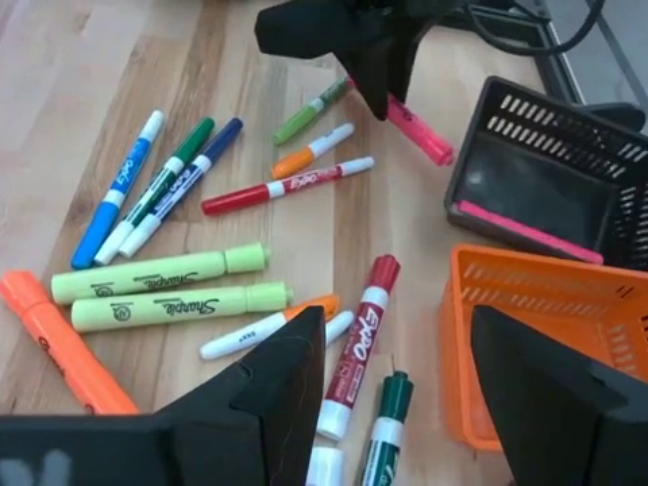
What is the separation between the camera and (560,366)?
6.9cm

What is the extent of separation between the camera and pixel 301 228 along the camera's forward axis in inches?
12.33

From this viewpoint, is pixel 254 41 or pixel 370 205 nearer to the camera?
pixel 370 205

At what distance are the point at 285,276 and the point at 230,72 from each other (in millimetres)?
201

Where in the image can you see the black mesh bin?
(566, 189)

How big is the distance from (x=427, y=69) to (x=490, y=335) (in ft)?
1.303

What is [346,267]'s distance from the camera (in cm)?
30.2

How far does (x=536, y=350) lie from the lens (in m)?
0.075

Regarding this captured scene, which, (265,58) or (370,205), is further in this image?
(265,58)

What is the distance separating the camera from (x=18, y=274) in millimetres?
252

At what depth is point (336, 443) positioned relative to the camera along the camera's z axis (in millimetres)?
241

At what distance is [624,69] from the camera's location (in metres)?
2.132

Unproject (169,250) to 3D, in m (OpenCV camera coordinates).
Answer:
(-0.099, 0.005, 0.290)

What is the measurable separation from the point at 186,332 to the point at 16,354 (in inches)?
3.41

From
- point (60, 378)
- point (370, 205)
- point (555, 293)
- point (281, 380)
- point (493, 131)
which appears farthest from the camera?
point (493, 131)

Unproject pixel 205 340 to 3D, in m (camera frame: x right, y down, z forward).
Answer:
(-0.069, 0.058, 0.263)

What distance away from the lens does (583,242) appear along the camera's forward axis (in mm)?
340

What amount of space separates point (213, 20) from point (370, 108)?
0.596ft
